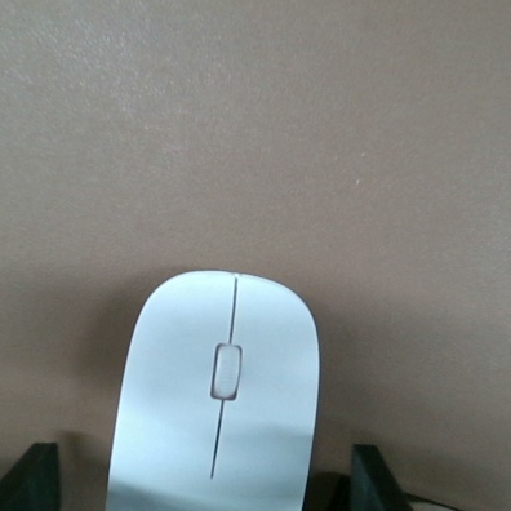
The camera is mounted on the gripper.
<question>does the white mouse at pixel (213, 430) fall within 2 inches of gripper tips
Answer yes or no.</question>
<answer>Yes</answer>
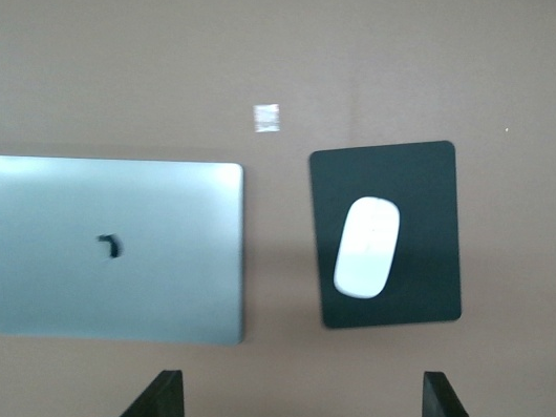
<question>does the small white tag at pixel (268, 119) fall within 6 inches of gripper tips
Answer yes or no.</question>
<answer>No</answer>
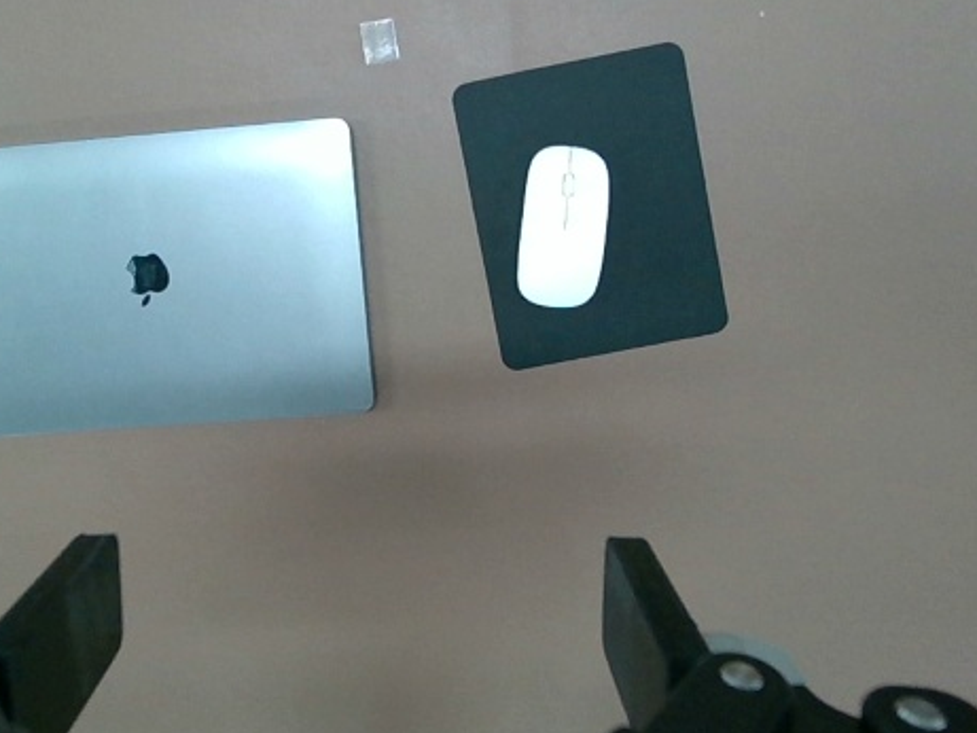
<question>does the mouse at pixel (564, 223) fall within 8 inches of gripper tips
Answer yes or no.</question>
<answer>No</answer>
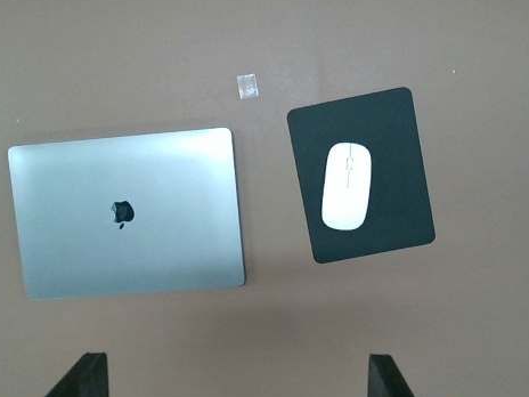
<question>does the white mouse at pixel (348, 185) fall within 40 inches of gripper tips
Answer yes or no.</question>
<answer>Yes</answer>
